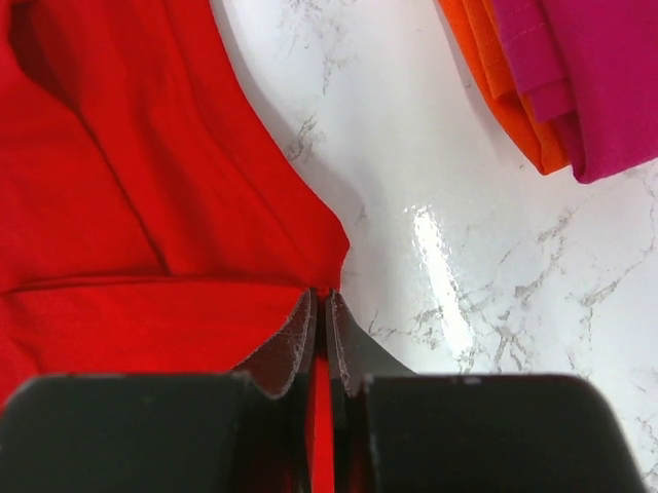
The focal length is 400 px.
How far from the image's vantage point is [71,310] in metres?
0.180

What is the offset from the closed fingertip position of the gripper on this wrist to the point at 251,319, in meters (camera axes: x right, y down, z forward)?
(-0.031, 0.011, 0.024)

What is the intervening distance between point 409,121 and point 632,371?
0.461 feet

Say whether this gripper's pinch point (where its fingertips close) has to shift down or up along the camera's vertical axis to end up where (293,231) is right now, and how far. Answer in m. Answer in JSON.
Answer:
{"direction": "up", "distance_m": 0.027}

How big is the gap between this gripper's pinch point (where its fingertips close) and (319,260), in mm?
24

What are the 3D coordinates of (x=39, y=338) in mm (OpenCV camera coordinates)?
(-133, 42, 183)

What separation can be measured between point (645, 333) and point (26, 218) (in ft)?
0.884

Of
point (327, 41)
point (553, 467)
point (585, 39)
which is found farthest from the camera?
point (327, 41)

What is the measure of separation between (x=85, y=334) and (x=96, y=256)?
0.037 metres

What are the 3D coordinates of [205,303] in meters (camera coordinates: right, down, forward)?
(-0.053, 0.024, 0.173)

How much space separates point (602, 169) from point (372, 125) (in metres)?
0.083

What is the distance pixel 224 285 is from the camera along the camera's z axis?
0.170 meters

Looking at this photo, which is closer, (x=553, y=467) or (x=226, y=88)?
(x=553, y=467)

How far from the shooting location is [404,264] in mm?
172

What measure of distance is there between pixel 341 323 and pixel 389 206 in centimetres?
7.3

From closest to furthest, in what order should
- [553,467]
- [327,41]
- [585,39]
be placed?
[553,467] → [585,39] → [327,41]

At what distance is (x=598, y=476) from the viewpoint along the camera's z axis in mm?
29

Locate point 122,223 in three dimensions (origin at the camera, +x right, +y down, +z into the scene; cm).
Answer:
(-8.9, -1.0, 17.3)

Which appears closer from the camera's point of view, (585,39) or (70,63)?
(585,39)

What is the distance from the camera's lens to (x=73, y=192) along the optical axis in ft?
0.568

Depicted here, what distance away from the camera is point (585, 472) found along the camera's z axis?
1.13 inches

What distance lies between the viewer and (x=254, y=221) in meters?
0.168

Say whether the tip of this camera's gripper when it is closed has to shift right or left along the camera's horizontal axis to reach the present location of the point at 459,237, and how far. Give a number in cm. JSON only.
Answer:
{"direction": "right", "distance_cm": 5.7}

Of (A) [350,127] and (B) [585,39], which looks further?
(A) [350,127]

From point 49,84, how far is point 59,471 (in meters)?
0.185

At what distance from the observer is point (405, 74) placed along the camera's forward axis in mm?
160

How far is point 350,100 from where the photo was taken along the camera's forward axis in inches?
6.44
